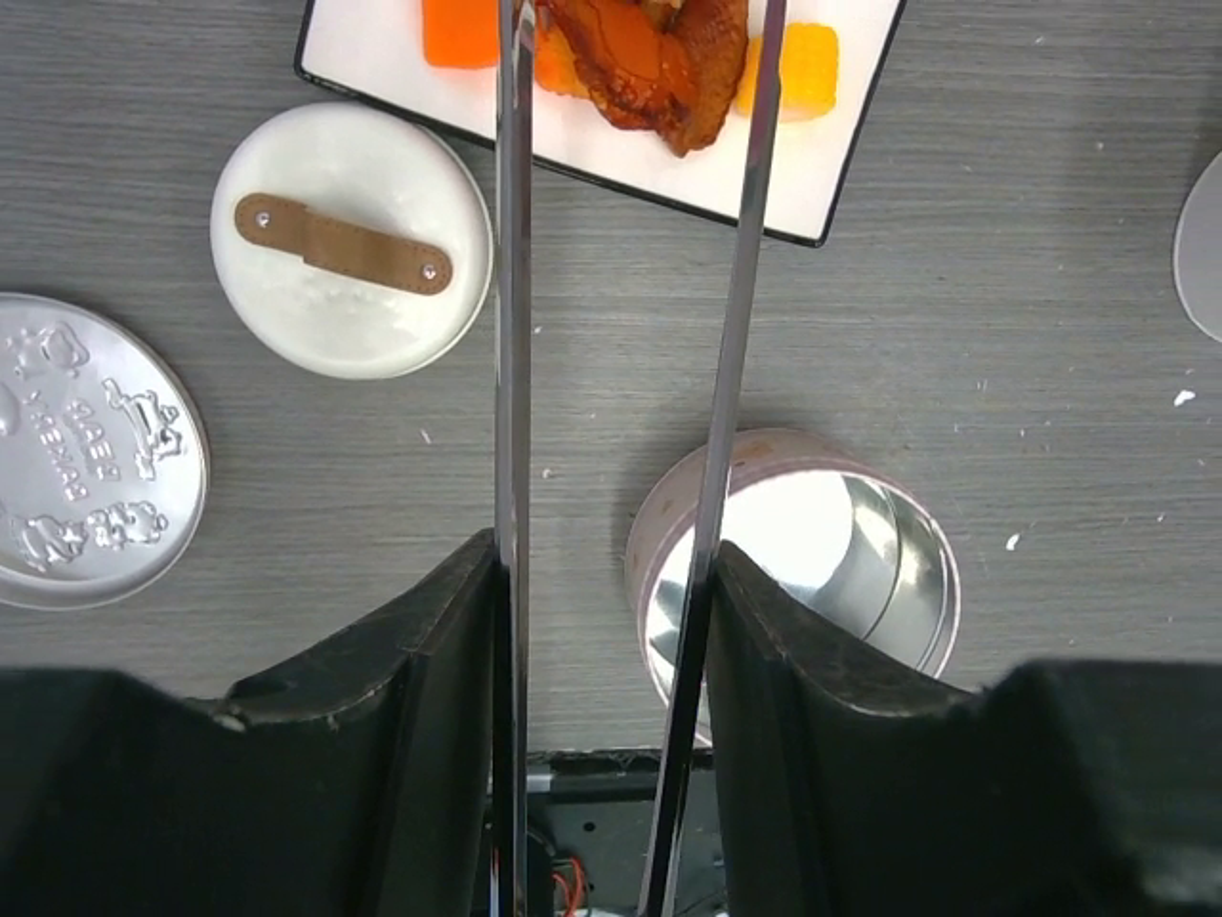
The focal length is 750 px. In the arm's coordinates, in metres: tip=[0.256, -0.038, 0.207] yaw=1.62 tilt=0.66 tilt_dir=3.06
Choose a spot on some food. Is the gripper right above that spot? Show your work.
Food: pixel (812, 46)
Where the gripper would land: (563, 400)
Offset right in the image ≈ 0.089 m
Offset up in the image ≈ 0.137 m
Image right, in the arm's axes = (cos(yaw), sin(yaw)) = (cos(1.62), sin(1.62)) = (-0.049, 0.999)
Image up, in the arm's axes = (-sin(yaw), cos(yaw)) = (-0.999, -0.049)
Move = offset right × image right + offset up × image up = 0.089 × (-0.049, 0.999) + 0.137 × (-0.999, -0.049) = (-0.141, 0.082) m
Goal = tip + move = (0.256, -0.038) + (-0.141, 0.082) = (0.115, 0.044) m
Length of the move = √((-0.141)² + 0.082²) = 0.163 m
Lined up (within 0.02 m)? 0.163 ≥ 0.02, so no
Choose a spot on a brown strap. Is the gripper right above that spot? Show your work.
Brown strap: pixel (337, 247)
Where the gripper would land: (563, 400)
Offset right in the image ≈ -0.084 m
Offset up in the image ≈ 0.064 m
Image right, in the arm's axes = (cos(yaw), sin(yaw)) = (cos(1.62), sin(1.62)) = (-0.049, 0.999)
Image up, in the arm's axes = (-sin(yaw), cos(yaw)) = (-0.999, -0.049)
Move = offset right × image right + offset up × image up = -0.084 × (-0.049, 0.999) + 0.064 × (-0.999, -0.049) = (-0.060, -0.087) m
Goal = tip + move = (0.256, -0.038) + (-0.060, -0.087) = (0.196, -0.125) m
Length of the move = √((-0.060)² + (-0.087)²) = 0.106 m
Lined up (within 0.02 m)? 0.106 ≥ 0.02, so no
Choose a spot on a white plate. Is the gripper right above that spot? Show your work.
White plate: pixel (358, 48)
Where the gripper would land: (563, 400)
Offset right in the image ≈ -0.076 m
Offset up in the image ≈ 0.135 m
Image right, in the arm's axes = (cos(yaw), sin(yaw)) = (cos(1.62), sin(1.62)) = (-0.049, 0.999)
Image up, in the arm's axes = (-sin(yaw), cos(yaw)) = (-0.999, -0.049)
Move = offset right × image right + offset up × image up = -0.076 × (-0.049, 0.999) + 0.135 × (-0.999, -0.049) = (-0.131, -0.083) m
Goal = tip + move = (0.256, -0.038) + (-0.131, -0.083) = (0.125, -0.121) m
Length of the move = √((-0.131)² + (-0.083)²) = 0.155 m
Lined up (within 0.02 m)? 0.155 ≥ 0.02, so no
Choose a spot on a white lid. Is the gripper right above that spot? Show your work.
White lid: pixel (350, 161)
Where the gripper would land: (563, 400)
Offset right in the image ≈ -0.081 m
Offset up in the image ≈ 0.096 m
Image right, in the arm's axes = (cos(yaw), sin(yaw)) = (cos(1.62), sin(1.62)) = (-0.049, 0.999)
Image up, in the arm's axes = (-sin(yaw), cos(yaw)) = (-0.999, -0.049)
Move = offset right × image right + offset up × image up = -0.081 × (-0.049, 0.999) + 0.096 × (-0.999, -0.049) = (-0.092, -0.086) m
Goal = tip + move = (0.256, -0.038) + (-0.092, -0.086) = (0.164, -0.124) m
Length of the move = √((-0.092)² + (-0.086)²) = 0.126 m
Lined up (within 0.02 m)? 0.126 ≥ 0.02, so no
